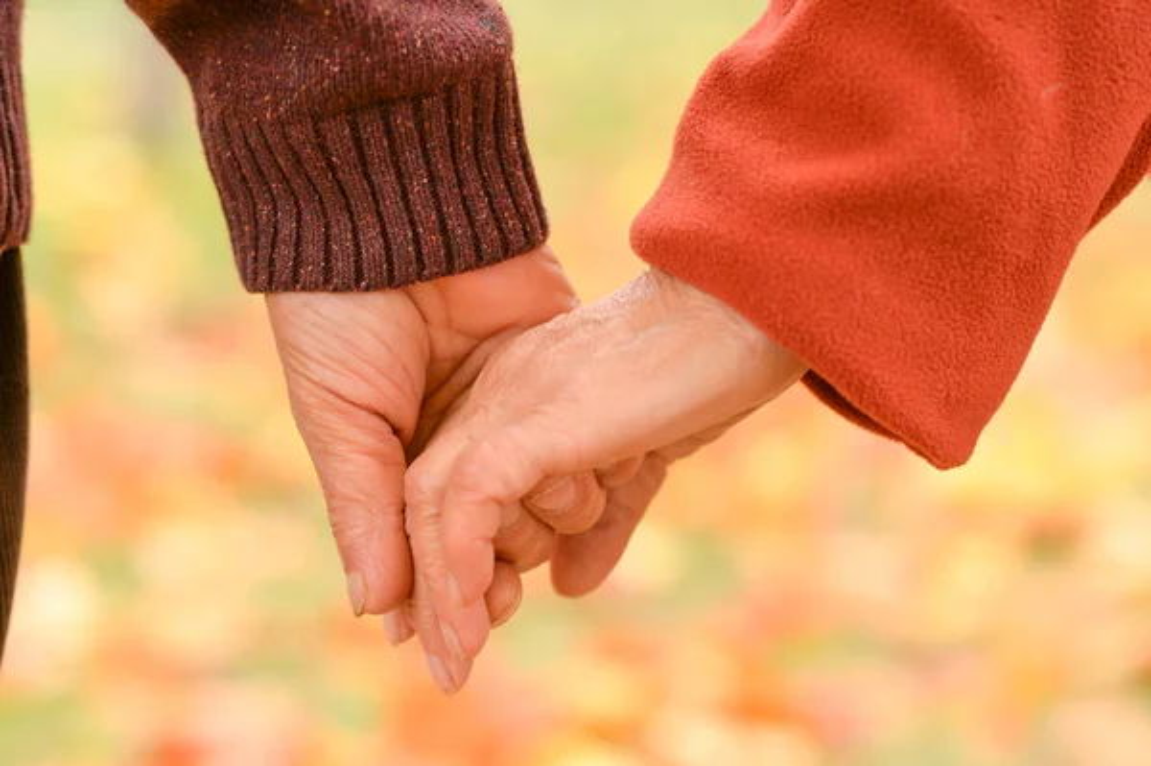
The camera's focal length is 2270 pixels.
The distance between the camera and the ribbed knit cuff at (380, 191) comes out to 74cm.
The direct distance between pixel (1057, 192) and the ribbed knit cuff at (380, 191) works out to 22cm.
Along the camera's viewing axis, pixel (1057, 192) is 64cm out.
